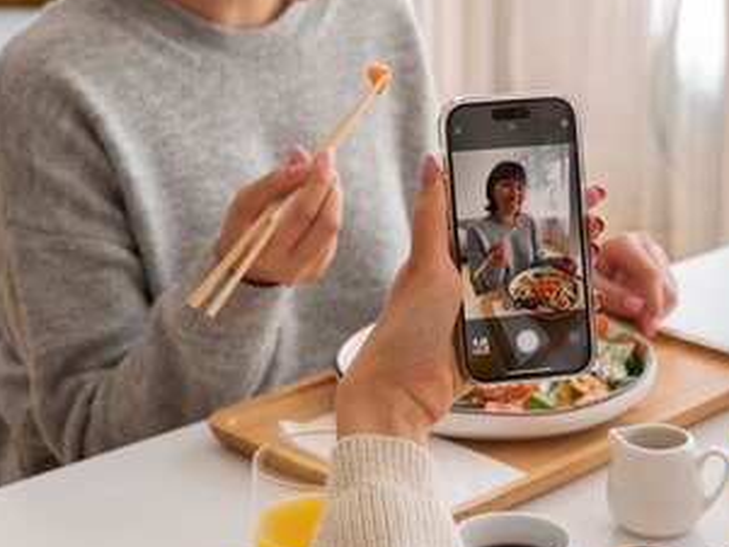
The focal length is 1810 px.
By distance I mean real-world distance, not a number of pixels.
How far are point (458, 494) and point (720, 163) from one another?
2.45 m

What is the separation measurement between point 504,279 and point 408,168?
79cm

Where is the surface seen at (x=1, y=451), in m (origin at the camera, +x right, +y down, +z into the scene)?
(-0.38, 0.18, 1.93)

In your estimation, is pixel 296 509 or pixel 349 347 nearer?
pixel 296 509

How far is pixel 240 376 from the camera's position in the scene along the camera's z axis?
164 centimetres

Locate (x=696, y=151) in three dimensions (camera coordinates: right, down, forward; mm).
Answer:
(691, -254, 3726)

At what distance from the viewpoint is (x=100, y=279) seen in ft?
5.62

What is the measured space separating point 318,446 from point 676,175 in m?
2.55

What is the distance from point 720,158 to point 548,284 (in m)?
2.49

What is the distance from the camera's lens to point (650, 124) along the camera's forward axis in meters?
3.83

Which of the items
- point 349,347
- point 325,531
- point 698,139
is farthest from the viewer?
point 698,139

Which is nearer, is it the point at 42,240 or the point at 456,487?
the point at 456,487

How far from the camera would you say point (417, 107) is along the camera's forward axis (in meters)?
2.05

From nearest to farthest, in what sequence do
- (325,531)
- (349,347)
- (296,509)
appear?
(325,531), (296,509), (349,347)

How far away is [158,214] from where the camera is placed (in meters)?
1.79

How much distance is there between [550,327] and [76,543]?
1.25 feet

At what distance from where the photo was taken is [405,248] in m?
1.98

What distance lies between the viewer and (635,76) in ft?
12.6

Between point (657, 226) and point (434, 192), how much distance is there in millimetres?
2715

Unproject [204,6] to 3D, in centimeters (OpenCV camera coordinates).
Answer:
(-17, -28, 188)

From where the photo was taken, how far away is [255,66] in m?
1.90

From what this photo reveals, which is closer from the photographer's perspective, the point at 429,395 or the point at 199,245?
the point at 429,395

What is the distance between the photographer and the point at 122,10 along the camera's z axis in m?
1.84
